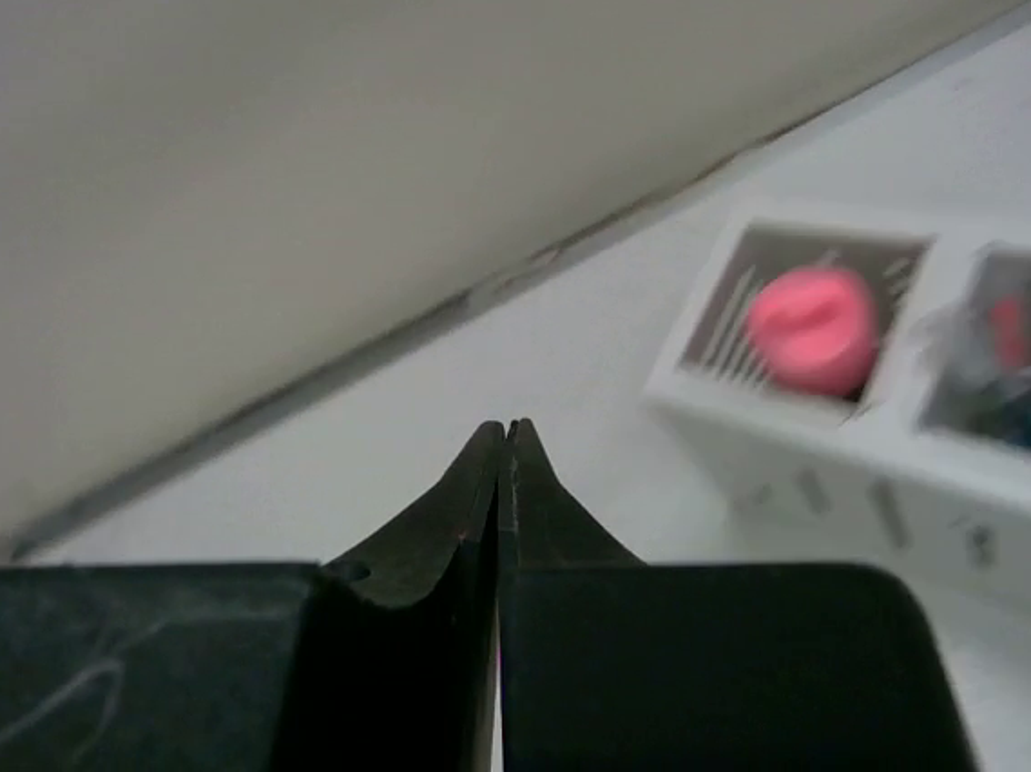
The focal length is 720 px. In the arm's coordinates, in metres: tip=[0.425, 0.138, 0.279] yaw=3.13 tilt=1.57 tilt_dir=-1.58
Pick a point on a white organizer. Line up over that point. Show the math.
White organizer: pixel (923, 495)
Going straight down, the gripper lands at: (810, 696)
Gap right in the image ≈ 0.072 m
Gap up in the image ≈ 0.029 m
Image right, in the arm's axes = (cos(yaw), sin(yaw)) = (cos(3.13), sin(3.13)) = (-1.000, 0.012)
Image up, in the arm's axes = (-sin(yaw), cos(yaw)) = (-0.012, -1.000)
Move = gap right · image right + gap up · image up = 0.072 · (-1.000, 0.012) + 0.029 · (-0.012, -1.000) = (-0.072, -0.028) m
Goal = tip + move = (0.425, 0.138) + (-0.072, -0.028) = (0.353, 0.110) m
Distance to move = √((-0.072)² + (-0.028)²) = 0.077 m
Already lined up (within 0.02 m)? 0.077 ≥ 0.02, so no
